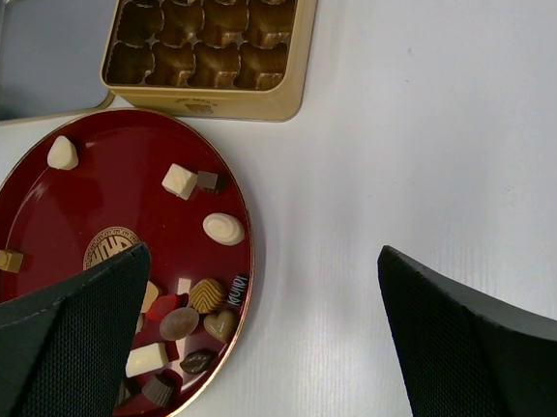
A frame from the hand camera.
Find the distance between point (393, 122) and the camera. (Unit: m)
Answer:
I'd say 0.330 meters.
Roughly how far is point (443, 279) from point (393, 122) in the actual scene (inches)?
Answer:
Around 9.7 inches, point to point.
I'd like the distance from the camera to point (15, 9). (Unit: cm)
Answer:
Roughly 46.8 centimeters from the viewpoint.
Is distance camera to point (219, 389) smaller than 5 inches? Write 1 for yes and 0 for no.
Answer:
0
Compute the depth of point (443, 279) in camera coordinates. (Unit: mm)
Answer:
Approximately 108 millimeters.
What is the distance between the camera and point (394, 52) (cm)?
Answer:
Depth: 34.1 centimeters.
